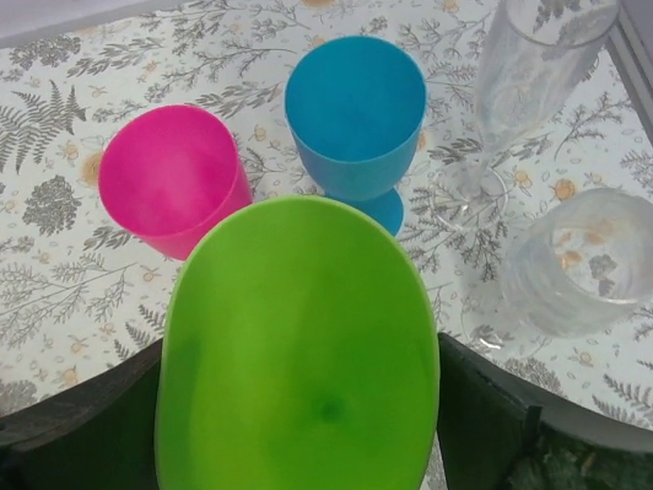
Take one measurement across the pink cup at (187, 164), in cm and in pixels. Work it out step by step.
Actual size ≈ 8.4 cm
Edges: (118, 223), (228, 130)
Size in the image = √((228 - 118)² + (223 - 130)²) = 144 px
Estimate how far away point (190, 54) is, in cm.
50.1
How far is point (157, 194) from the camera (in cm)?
32.6
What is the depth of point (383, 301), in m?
0.134
